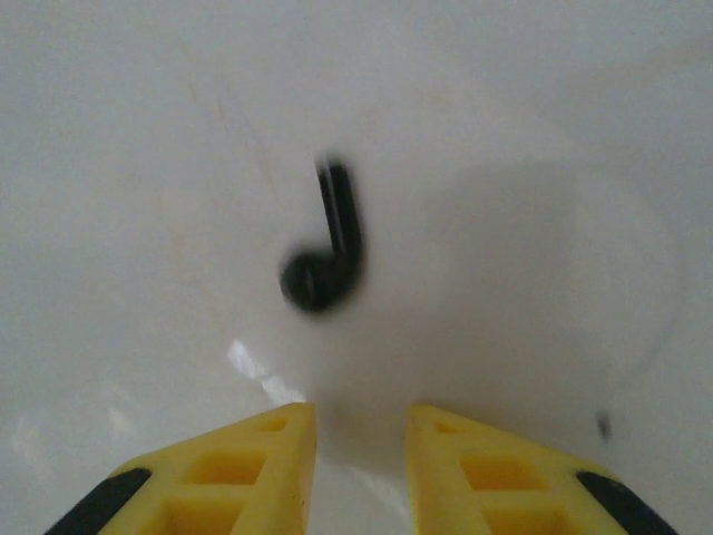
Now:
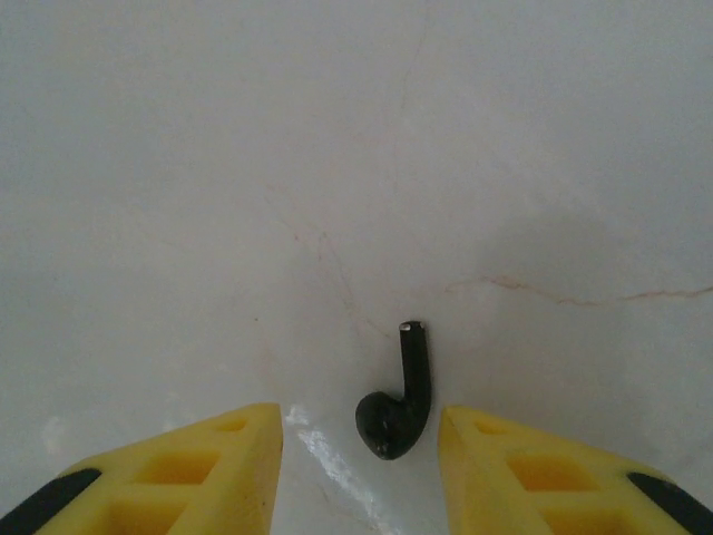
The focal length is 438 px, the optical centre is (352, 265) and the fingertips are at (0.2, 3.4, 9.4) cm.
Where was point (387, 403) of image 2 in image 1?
[313, 263]
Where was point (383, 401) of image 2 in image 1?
[310, 262]
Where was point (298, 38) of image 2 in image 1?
out of view
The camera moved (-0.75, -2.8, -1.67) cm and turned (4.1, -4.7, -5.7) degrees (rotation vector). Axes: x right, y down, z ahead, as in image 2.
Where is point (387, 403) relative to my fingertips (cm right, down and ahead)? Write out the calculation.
Match in image 1: (313, 263)
Lens distortion: small
Corrected for the turn = (313, 263) rotated by (-4.1, 4.7, 5.7) degrees = (348, 292)
Shift in y = 292 - 403 = -111 px
Pixels from centre = 292 - 265 = 27 px
Depth = (focal length * move down - pixels from centre * move ahead) / shift = (438 * (-2.8) - 27 * (-1.67)) / (-111) = (-1226.4 - (-45.09)) / (-111) = -1181.31 / (-111) = 10.6 cm
Right of the camera = (x - centre x) * depth / focal length = (387 - 352) * 10.6 / 438 = 0.8 cm
Down from the camera = (y - centre y) * depth / focal length = (403 - 265) * 10.6 / 438 = 3.3 cm
Offset = (right, down, depth) - fingertips = (0.8, 3.3, 10.6) - (0.2, 3.4, 9.4) = (0.6, -0.1, 1.2) cm
Would the fingertips close on that exact spot? maybe
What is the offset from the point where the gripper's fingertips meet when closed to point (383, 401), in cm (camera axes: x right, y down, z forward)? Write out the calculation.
Match in image 1: (310, 262)
Lens distortion: small
Corrected for the turn = (310, 262) rotated by (-4.1, 4.7, 5.7) degrees = (345, 291)
Shift in y = 291 - 401 = -110 px
Pixels from centre = 291 - 265 = 26 px
Depth = (focal length * move down - pixels from centre * move ahead) / shift = (438 * (-2.8) - 26 * (-1.67)) / (-110) = (-1226.4 - (-43.42)) / (-110) = -1182.98 / (-110) = 10.8 cm
Right of the camera = (x - centre x) * depth / focal length = (383 - 352) * 10.8 / 438 = 0.8 cm
Down from the camera = (y - centre y) * depth / focal length = (401 - 265) * 10.8 / 438 = 3.4 cm
Offset = (right, down, depth) - fingertips = (0.8, 3.4, 10.8) - (0.2, 3.4, 9.4) = (0.6, 0.0, 1.4) cm
Would the fingertips close on that exact spot? maybe
